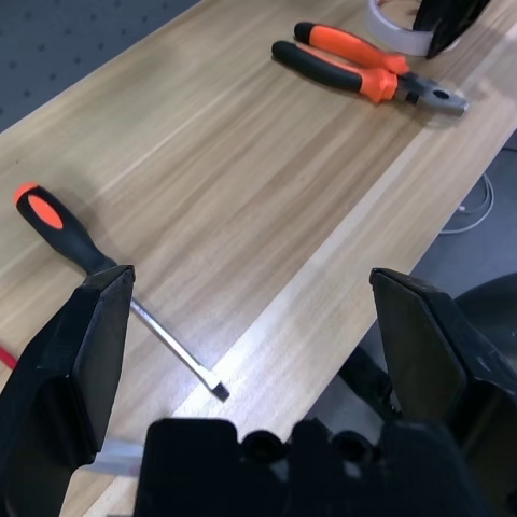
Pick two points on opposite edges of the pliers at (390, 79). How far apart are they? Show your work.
Physical size ≈ 14.5 cm
Edge pixels: (298, 44), (465, 108)
Apparent size = √((465 - 298)² + (108 - 44)²) = 179 px
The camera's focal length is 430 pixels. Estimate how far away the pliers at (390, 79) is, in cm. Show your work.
Depth = focal length × physical size / apparent size = 430 × 14.5 / 179 = 34.8 cm
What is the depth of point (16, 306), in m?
0.253
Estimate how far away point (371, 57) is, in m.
0.335
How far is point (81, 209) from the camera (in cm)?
28.5
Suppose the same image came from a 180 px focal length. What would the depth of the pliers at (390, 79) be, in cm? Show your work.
Depth = focal length × physical size / apparent size = 180 × 14.5 / 179 = 14.6 cm
